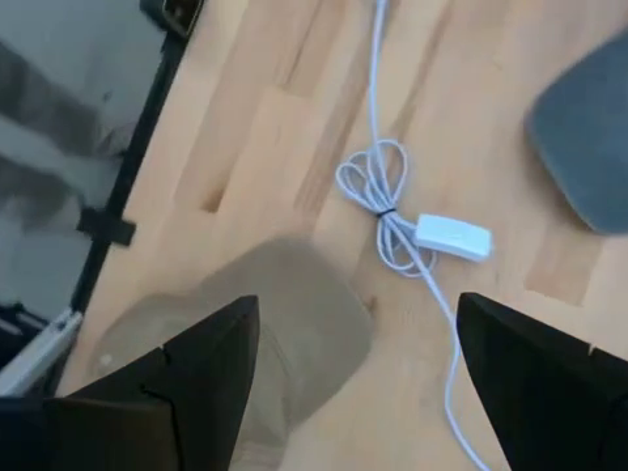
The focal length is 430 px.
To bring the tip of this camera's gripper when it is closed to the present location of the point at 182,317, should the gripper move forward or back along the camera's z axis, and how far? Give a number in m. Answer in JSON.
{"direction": "forward", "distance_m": 0.239}

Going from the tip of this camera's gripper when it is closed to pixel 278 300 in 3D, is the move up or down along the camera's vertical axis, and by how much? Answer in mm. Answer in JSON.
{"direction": "down", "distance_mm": 35}

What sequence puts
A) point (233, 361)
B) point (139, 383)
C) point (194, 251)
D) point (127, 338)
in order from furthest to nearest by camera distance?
point (194, 251)
point (127, 338)
point (233, 361)
point (139, 383)

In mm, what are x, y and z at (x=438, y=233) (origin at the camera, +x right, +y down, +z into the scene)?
(102, -1, 343)

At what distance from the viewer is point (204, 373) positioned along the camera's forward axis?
0.069 metres

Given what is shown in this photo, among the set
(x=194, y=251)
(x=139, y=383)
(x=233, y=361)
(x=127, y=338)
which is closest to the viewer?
(x=139, y=383)

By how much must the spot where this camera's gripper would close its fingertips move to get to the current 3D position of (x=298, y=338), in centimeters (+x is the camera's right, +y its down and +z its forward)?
(-2.3, 6.5, 23.4)

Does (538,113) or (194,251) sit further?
(194,251)

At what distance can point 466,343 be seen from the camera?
10.0 centimetres

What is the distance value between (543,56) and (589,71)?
43 millimetres

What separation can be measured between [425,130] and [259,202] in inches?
6.62

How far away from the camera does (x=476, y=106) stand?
37.8cm

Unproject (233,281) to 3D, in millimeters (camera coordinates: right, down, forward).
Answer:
(-73, 42, 380)

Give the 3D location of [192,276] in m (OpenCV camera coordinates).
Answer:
(-0.118, 0.040, 0.410)

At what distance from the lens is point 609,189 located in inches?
12.71

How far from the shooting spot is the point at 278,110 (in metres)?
0.407

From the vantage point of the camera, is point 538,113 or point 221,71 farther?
point 221,71

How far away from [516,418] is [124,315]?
347 mm

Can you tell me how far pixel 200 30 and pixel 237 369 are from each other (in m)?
0.425

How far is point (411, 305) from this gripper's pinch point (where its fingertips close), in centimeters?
28.0

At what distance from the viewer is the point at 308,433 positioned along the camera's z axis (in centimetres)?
38.2

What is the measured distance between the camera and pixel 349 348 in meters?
0.353

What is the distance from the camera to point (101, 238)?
16.60 inches

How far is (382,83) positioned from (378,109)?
0.083 feet

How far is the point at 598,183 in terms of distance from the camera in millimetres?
324
